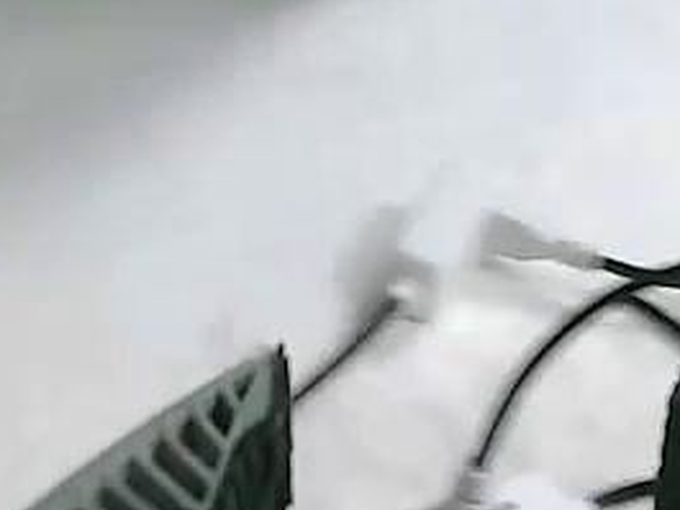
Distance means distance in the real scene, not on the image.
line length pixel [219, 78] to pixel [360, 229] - 0.109 meters
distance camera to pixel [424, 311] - 0.367 meters
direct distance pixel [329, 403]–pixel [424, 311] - 0.043 meters
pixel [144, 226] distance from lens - 0.406 meters
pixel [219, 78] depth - 0.475 meters
